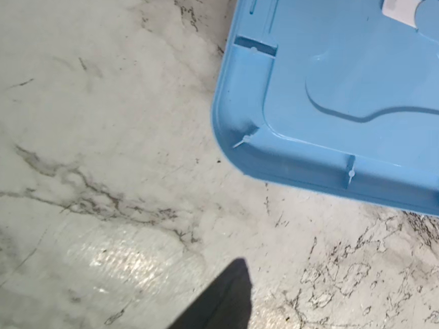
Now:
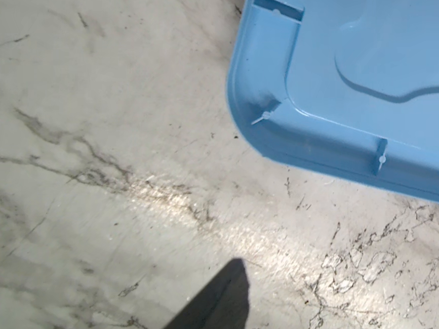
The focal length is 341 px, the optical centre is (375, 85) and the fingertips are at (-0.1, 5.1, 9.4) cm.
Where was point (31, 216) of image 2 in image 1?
[22, 247]
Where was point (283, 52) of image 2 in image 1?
[260, 83]
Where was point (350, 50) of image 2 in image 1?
[319, 79]
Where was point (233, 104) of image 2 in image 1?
[217, 130]
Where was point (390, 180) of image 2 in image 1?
[361, 192]
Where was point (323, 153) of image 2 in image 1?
[299, 171]
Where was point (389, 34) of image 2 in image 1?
[351, 64]
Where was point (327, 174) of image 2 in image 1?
[304, 189]
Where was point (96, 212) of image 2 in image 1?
[86, 240]
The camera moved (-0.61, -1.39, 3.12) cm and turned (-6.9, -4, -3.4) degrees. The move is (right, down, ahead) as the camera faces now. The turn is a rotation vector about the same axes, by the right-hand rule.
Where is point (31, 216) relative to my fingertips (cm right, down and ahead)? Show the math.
In image 1: (22, 247)
Lens distortion: small
With the camera's turn undone = (22, 247) rotated by (6.9, 4, 3.4) degrees = (75, 173)
Parallax in x = 75 - 31 = 44 px
Pixels from centre = 75 - 375 = -300 px
Depth = (focal length · move right - pixels from centre · move ahead) / parallax = (341 · (-0.61) - (-300) · 3.12) / 44 = (-208.01 - (-936)) / 44 = 727.99 / 44 = 16.5 cm
Right of the camera ≈ -16.8 cm
Down from the camera ≈ 5.9 cm
From the fingertips = (right, down, depth) - fingertips = (-16.8, 5.9, 16.5) - (-0.1, 5.1, 9.4) = (-16.7, 0.8, 7.1) cm
Between the fingers? no
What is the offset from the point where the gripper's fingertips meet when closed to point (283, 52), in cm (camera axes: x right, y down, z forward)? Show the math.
In image 1: (260, 83)
Lens distortion: small, but non-square pixels can throw off triangulation
Estimated depth ≈ 17.8 cm
Right of the camera = (x - centre x) · depth / focal length = (283 - 375) · 17.8 / 341 = -4.8 cm
Down from the camera = (y - centre y) · depth / focal length = (52 - 85) · 17.8 / 341 = -1.7 cm
From the fingertips = (right, down, depth) - fingertips = (-4.8, -1.7, 17.8) - (-0.1, 5.1, 9.4) = (-4.7, -6.8, 8.4) cm
Between the fingers? no
